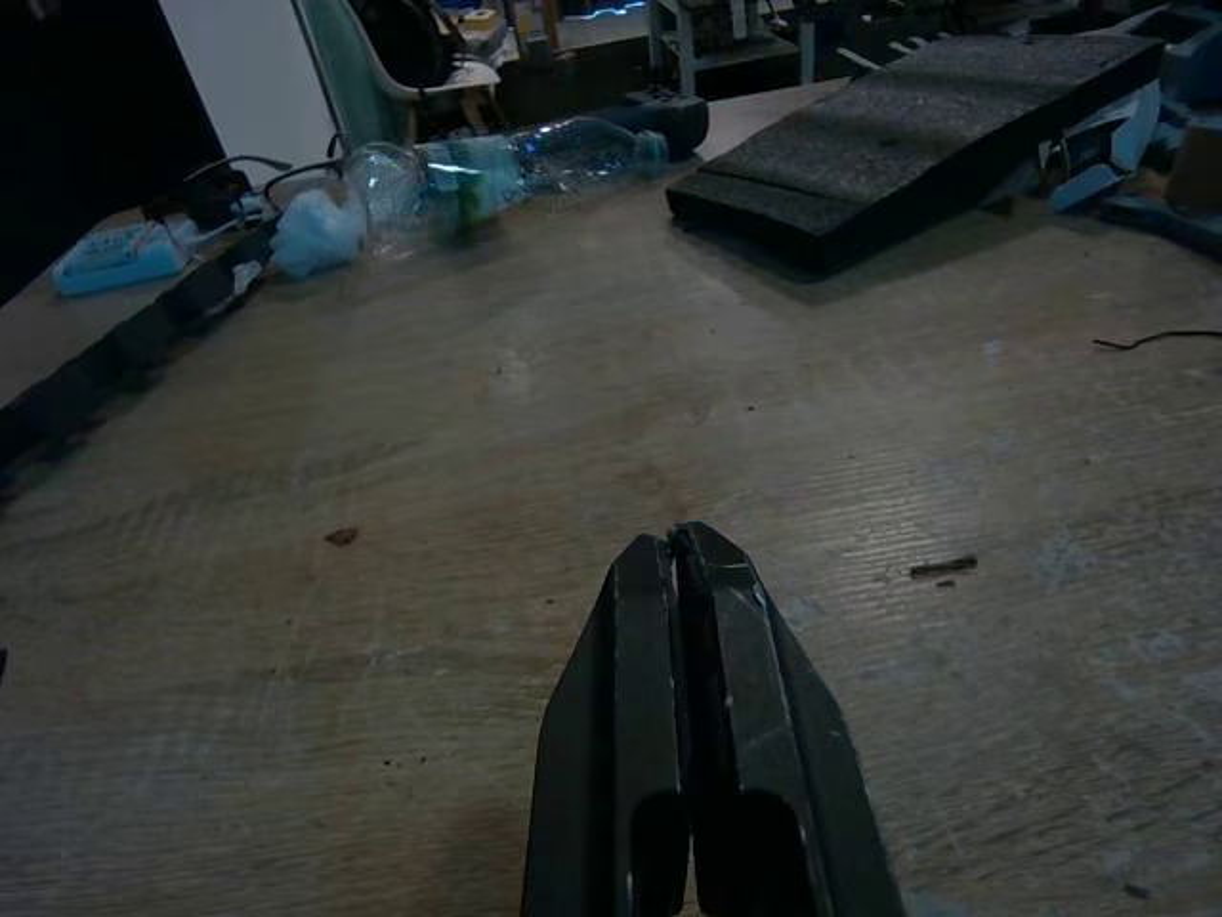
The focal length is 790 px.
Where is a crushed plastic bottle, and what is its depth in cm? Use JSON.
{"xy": [447, 186], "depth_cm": 46.8}
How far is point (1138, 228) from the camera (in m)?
0.369
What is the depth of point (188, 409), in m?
0.363
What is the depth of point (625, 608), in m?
0.086
